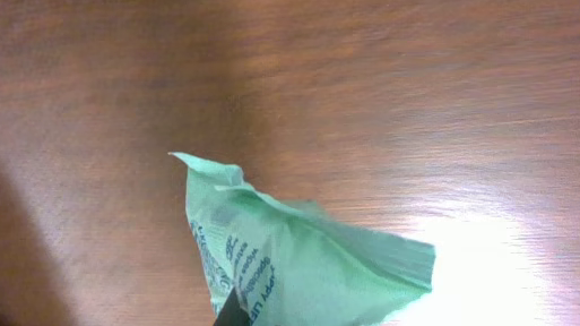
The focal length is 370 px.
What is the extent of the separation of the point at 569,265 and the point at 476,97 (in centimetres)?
9.9

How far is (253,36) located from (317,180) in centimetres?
6.4

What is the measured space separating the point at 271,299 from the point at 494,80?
0.414ft

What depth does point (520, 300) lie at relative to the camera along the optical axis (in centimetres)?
18.4

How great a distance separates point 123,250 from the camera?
17.3cm

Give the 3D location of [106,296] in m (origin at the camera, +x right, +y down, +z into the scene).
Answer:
(-0.094, 0.068, 0.183)

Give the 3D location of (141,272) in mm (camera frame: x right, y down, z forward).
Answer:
(-73, 54, 178)

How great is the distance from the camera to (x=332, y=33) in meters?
0.139

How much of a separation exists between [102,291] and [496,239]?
0.194 m

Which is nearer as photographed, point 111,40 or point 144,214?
point 111,40

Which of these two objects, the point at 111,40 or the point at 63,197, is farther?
the point at 63,197

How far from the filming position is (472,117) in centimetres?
15.1

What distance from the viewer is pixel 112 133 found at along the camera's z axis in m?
0.152

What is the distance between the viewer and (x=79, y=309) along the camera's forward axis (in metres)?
0.186

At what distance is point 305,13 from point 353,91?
0.035 meters

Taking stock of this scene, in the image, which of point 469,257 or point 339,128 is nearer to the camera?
point 339,128

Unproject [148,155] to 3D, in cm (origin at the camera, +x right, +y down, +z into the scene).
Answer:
(-6.1, -0.3, 15.6)

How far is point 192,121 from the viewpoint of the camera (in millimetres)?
151

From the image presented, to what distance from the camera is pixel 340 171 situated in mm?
159

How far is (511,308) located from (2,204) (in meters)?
0.252

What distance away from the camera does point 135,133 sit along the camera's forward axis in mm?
152
